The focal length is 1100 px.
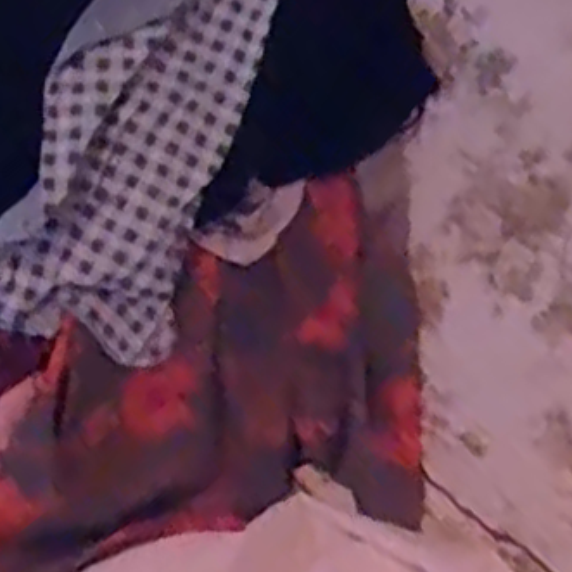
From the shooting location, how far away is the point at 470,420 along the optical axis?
880 mm

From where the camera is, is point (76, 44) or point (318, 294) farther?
point (318, 294)

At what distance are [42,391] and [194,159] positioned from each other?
210mm

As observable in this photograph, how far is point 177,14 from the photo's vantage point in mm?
842

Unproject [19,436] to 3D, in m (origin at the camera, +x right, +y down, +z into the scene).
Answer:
(-0.197, 0.111, 0.813)

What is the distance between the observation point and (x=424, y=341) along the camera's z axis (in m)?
0.891

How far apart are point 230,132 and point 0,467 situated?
0.308 metres

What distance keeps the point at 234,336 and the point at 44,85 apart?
0.863 ft

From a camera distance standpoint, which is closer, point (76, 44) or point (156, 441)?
point (76, 44)

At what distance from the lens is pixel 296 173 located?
88.5 cm

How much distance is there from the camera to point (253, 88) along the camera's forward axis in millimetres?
858

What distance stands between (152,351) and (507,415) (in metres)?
0.276

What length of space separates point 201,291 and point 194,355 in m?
0.055

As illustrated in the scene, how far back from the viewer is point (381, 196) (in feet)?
3.009

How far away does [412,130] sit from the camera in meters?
0.900

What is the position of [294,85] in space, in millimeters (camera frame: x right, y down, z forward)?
(7, -159, 870)

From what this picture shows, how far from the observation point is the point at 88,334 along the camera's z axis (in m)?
0.824

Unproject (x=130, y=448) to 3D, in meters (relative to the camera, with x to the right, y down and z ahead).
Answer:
(-0.128, 0.133, 0.907)

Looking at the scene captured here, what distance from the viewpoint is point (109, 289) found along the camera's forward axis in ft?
2.691

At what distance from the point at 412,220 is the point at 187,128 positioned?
0.681ft
